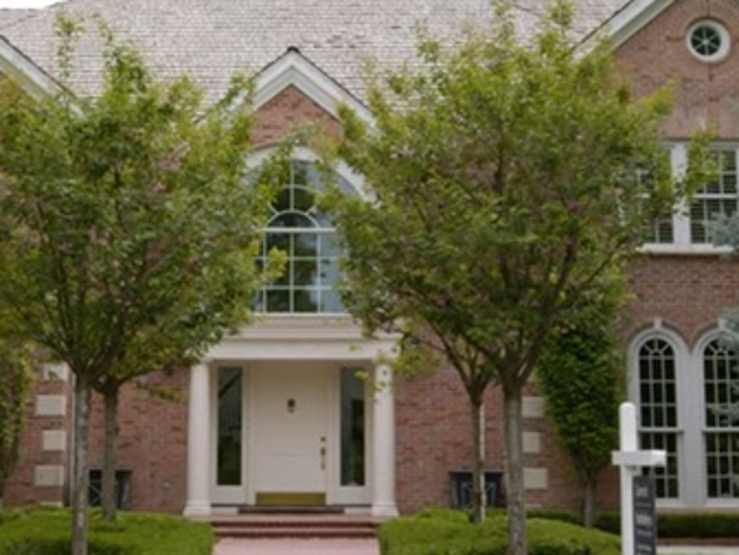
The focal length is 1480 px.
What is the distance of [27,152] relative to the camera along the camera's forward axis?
1400cm

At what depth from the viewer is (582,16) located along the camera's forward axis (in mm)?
27021

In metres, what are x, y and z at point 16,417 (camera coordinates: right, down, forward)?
(-5.09, 2.02, 21.10)

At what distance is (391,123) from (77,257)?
3.27 meters

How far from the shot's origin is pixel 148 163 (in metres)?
14.2

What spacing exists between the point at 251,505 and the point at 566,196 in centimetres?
973

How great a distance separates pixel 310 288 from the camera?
2193 centimetres

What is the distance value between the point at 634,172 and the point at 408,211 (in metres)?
2.13

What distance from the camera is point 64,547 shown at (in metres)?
15.6

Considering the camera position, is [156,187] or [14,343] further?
[14,343]

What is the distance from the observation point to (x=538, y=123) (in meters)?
13.5

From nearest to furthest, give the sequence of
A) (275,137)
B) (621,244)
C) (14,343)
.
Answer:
(621,244) < (14,343) < (275,137)

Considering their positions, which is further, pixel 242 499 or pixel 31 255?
pixel 242 499

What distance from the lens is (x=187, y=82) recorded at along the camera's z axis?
14862 millimetres

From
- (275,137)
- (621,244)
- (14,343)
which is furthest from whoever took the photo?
(275,137)

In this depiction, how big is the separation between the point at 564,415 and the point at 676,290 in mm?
2817

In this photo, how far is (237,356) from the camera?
2145cm

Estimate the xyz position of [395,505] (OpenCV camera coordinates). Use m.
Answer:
(0.36, 3.25, 21.33)

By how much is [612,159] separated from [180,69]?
1224 centimetres

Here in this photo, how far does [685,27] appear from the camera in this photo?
23346 mm

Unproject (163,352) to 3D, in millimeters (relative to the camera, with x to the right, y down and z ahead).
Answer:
(-2092, 752, 14904)

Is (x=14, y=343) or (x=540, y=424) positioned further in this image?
(x=540, y=424)

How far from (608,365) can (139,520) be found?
7806mm
